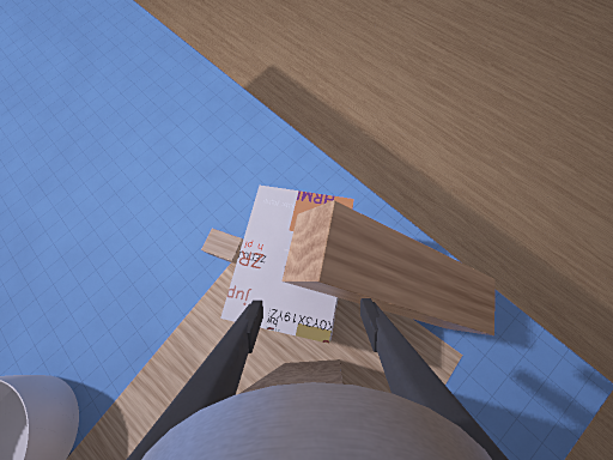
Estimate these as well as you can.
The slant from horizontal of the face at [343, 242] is 39 degrees.
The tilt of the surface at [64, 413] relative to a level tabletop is 82 degrees.
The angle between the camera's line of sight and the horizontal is 70 degrees.
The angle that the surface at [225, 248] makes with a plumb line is 90 degrees.
